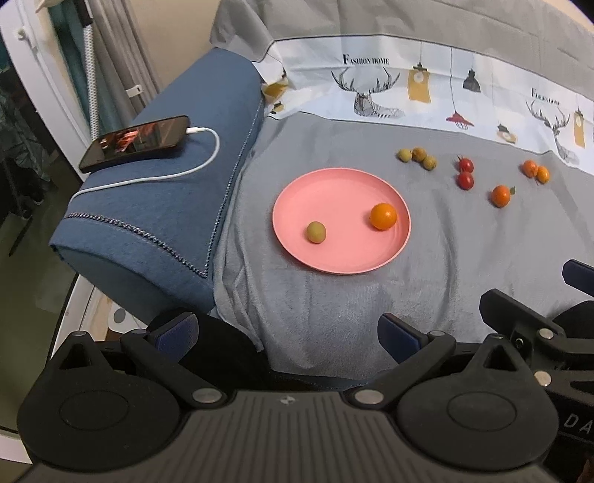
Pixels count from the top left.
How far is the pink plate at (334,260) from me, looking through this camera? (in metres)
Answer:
About 0.369 m
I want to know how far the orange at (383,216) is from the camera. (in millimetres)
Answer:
About 369 mm
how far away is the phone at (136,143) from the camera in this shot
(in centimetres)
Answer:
About 30.3 cm
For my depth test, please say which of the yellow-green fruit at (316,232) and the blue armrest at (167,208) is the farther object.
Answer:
The yellow-green fruit
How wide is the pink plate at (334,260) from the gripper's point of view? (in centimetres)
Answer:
About 20.0 cm
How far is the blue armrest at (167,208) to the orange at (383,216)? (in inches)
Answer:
About 11.0 in
